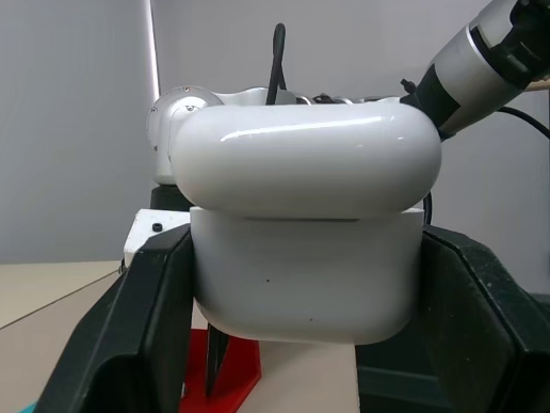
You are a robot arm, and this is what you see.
Q: is the point at column 342, row 321 closer than 3.8 centimeters to the camera
Options: No | Yes
A: No
Q: depth of the point at column 181, row 178
Options: 16.1 centimeters | 7.9 centimeters
A: 7.9 centimeters
Q: What's the front-to-back distance from the point at column 367, row 271 to the point at column 516, row 5, relative to the camera?
Options: 27.9 centimeters | 19.7 centimeters
A: 19.7 centimeters
Q: If I'm looking through this camera, how far away is the point at column 199, row 255?
Options: 4.3 centimeters | 1.0 centimeters | 2.1 centimeters | 9.0 centimeters
A: 9.0 centimeters
Q: Camera distance of the point at column 341, row 197?
Options: 7.5 centimeters | 13.9 centimeters | 4.1 centimeters | 2.2 centimeters
A: 7.5 centimeters
Q: distance camera the point at column 492, row 271
Options: 7.1 centimeters | 4.2 centimeters
A: 7.1 centimeters
Q: Estimate the true distance between the point at column 342, row 321 and the point at column 181, row 178.
Options: 2.0 centimeters | 2.9 centimeters | 6.5 centimeters | 4.4 centimeters
A: 4.4 centimeters
